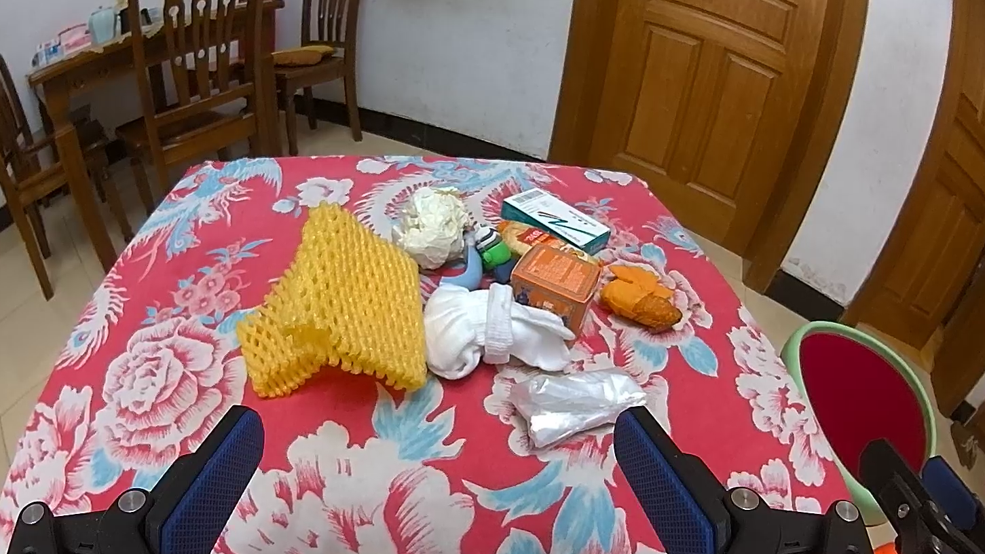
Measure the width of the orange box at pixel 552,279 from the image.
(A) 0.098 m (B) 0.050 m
B
